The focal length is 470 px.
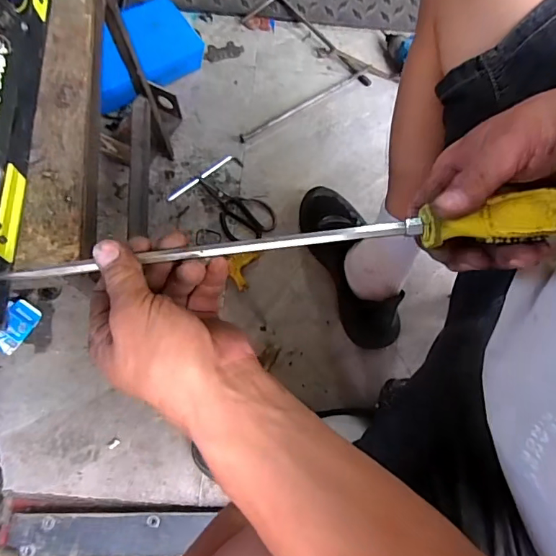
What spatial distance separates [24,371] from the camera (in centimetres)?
73.2

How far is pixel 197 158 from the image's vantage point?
0.867 metres

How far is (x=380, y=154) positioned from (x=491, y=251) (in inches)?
23.21

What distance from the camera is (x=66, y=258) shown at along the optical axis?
1.328ft

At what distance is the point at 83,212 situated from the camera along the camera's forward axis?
0.415 m

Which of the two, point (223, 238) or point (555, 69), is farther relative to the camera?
point (223, 238)

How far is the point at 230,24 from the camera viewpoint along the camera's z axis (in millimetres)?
968

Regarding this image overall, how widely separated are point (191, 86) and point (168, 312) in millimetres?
779

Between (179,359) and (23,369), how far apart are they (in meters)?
0.582

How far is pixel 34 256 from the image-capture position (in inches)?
15.85

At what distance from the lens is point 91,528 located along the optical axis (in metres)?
0.650

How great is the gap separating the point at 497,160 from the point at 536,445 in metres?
0.176

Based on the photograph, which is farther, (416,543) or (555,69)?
(555,69)

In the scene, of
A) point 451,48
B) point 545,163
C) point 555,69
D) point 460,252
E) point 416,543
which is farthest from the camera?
point 451,48

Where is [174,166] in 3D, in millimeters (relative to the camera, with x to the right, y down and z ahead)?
(-188, -205, 856)

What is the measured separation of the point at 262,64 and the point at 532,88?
63.7cm

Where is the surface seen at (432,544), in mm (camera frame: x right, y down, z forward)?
(82, 140, 245)

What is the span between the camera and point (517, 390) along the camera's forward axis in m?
0.319

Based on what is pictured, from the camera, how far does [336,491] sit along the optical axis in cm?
25.3

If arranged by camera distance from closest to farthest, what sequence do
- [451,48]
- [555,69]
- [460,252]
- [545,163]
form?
[545,163]
[460,252]
[555,69]
[451,48]

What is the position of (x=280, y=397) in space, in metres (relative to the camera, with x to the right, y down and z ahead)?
(0.002, 0.073, 0.287)

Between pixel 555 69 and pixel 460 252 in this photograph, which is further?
pixel 555 69

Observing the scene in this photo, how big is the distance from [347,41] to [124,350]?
0.893 m
